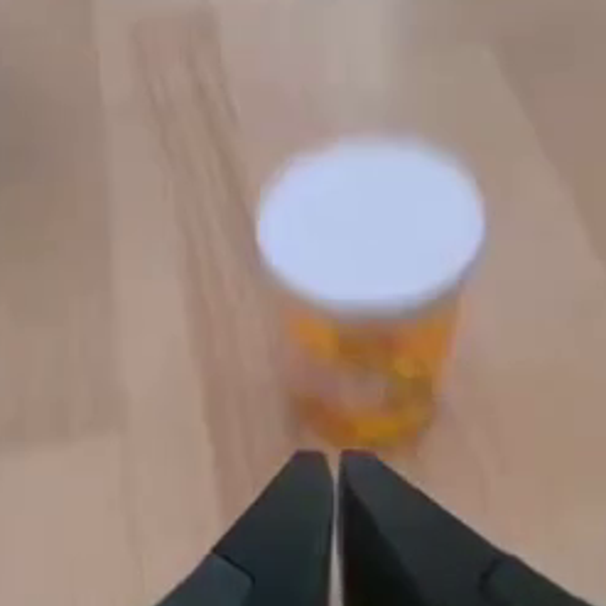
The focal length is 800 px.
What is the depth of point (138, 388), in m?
0.229
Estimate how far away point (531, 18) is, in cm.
29.8
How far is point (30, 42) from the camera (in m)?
0.328
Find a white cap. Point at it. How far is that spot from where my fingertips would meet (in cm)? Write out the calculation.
Where the fingertips would meet: pixel (336, 502), depth ≈ 10.9 cm
White cap: pixel (371, 204), depth ≈ 16.8 cm
Ahead = object depth - fingertip depth = 16.8 - 10.9 = 5.9 cm
Right of the fingertips ≈ 1.3 cm
Down from the fingertips ≈ -5.2 cm
Total distance = sqrt(ahead^2 + right^2 + down^2) = sqrt(5.9^2 + 1.3^2 + (-5.2)^2) = 8.0 cm
